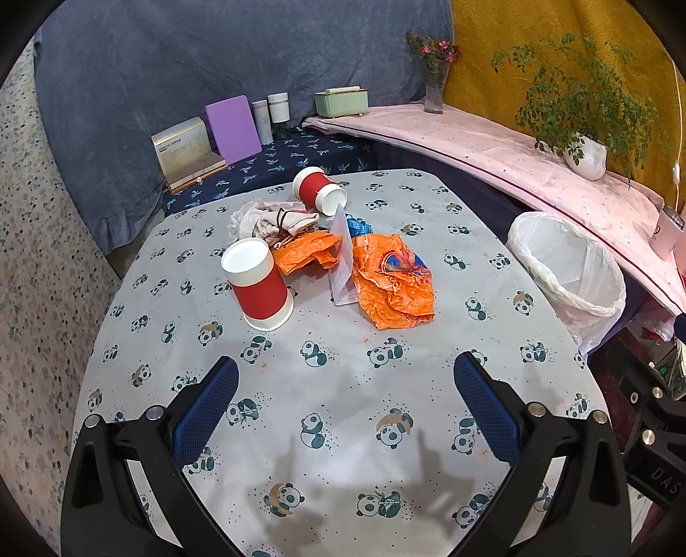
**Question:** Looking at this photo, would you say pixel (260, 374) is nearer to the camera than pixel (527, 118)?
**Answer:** Yes

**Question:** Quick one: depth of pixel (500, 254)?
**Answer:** 341 mm

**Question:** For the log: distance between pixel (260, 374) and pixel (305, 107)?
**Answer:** 1095 mm

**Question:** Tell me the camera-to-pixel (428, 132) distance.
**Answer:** 732 mm

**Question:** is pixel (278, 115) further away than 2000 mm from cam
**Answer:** No

